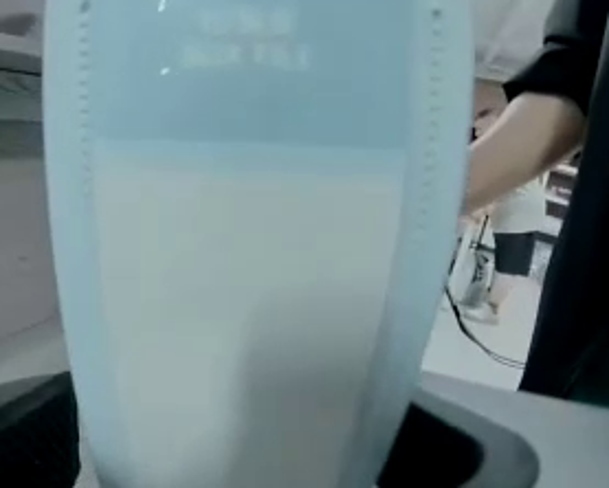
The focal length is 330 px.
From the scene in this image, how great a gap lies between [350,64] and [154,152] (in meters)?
0.037

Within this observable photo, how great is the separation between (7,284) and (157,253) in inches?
16.43

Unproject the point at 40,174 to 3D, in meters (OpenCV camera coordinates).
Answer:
(-0.314, -0.082, 0.312)

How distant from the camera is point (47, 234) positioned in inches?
13.60

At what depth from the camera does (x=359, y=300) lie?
6.7cm

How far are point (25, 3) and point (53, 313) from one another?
0.412m

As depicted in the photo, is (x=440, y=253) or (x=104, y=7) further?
(x=440, y=253)

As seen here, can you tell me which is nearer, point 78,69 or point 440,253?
point 78,69

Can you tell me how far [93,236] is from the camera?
5.3cm

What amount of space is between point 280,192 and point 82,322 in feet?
0.162

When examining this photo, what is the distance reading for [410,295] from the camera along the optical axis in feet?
0.224

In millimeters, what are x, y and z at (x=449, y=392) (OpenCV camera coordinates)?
(42, 42, 93)

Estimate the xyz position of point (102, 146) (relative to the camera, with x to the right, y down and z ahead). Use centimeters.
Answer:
(-3.4, -1.7, 4.9)

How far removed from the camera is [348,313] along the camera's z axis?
0.220 ft

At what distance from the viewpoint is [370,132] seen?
0.185ft

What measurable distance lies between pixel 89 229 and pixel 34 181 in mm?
385

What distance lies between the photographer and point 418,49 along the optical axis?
0.053 metres

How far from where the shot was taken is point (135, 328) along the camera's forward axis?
0.198 ft

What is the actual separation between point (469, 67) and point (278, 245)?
0.049m

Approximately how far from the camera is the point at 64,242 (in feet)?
0.174
